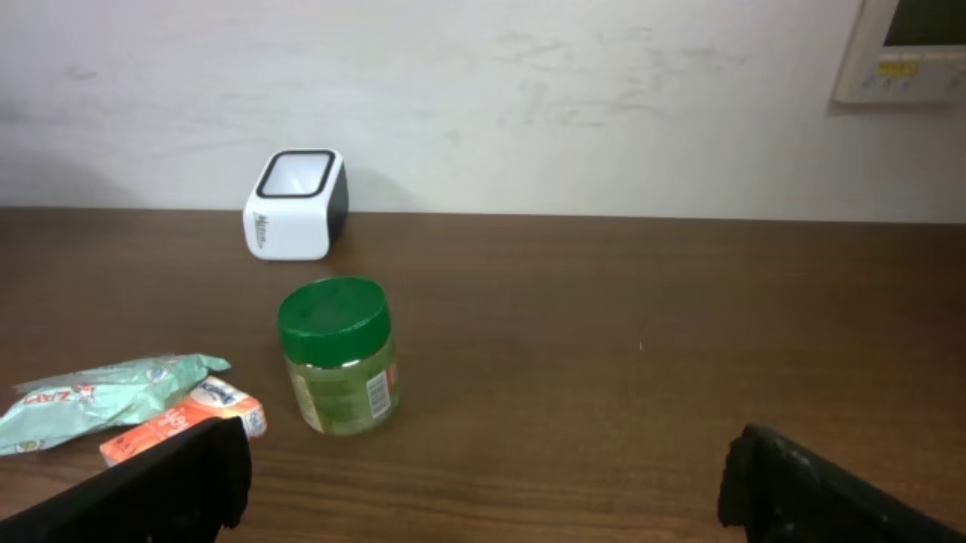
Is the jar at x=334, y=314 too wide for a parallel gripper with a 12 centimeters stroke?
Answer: No.
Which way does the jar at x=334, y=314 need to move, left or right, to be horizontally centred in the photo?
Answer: Right.
